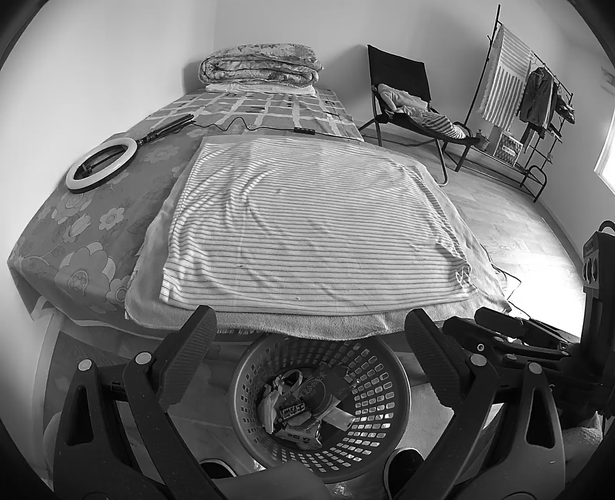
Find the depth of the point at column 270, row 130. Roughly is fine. 678 millimetres
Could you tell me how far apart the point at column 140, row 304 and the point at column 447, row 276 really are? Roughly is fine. 476 millimetres
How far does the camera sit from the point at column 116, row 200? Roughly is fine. 374 millimetres
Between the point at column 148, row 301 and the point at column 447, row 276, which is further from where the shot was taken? The point at column 447, row 276
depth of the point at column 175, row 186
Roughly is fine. 404 millimetres
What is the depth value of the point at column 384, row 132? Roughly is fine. 1789 millimetres
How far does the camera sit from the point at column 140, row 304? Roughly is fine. 242 millimetres
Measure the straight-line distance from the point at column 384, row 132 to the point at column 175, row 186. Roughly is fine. 1847 millimetres
